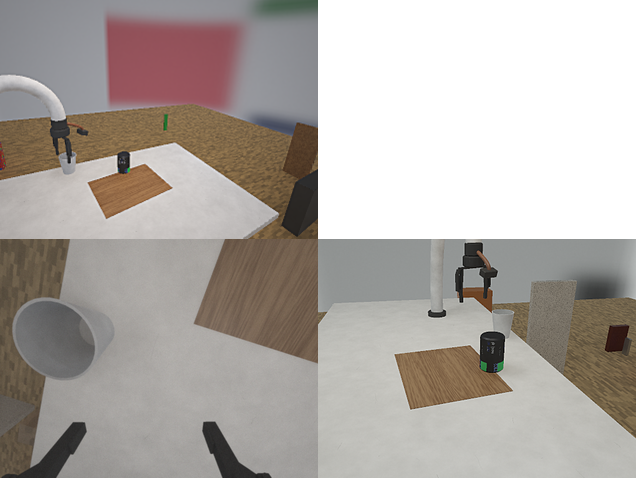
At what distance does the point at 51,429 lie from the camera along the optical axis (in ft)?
1.044

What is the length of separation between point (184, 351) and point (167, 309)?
7.7 centimetres

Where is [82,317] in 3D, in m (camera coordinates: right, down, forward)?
(-0.075, -0.041, 0.143)

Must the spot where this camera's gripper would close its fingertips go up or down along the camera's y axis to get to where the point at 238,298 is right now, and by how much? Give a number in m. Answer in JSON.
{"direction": "up", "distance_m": 0.154}

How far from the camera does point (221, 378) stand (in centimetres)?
27.5

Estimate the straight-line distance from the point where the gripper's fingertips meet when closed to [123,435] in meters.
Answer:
0.232

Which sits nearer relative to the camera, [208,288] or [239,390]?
[208,288]

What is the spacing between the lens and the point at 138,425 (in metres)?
0.312

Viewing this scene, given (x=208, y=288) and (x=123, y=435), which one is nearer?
(x=208, y=288)

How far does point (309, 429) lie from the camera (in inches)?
12.21

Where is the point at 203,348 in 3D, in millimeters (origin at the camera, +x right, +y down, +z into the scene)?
(79, -18, 256)

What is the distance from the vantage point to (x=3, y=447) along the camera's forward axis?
1.580 m

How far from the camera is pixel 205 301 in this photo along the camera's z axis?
0.753ft

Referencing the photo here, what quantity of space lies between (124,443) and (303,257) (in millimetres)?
460

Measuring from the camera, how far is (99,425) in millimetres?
314

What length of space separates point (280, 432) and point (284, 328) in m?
0.229

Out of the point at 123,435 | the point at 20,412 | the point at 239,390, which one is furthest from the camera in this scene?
the point at 20,412

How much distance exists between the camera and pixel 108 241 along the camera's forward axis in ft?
0.681

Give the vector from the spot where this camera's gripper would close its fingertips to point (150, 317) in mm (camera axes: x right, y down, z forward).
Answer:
(-1, -128, 113)

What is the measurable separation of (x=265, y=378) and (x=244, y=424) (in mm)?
109

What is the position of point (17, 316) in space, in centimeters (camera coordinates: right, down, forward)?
(-14.0, -4.2, 14.3)

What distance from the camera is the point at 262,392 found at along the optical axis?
0.927 feet

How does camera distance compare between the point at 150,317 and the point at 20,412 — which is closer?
the point at 150,317

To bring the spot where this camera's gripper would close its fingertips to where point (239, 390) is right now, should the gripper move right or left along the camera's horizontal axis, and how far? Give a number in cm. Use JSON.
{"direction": "right", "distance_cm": 17.0}

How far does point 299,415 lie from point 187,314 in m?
0.314

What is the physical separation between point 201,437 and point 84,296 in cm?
35.8

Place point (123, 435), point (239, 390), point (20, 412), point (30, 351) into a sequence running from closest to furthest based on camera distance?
point (30, 351)
point (239, 390)
point (123, 435)
point (20, 412)
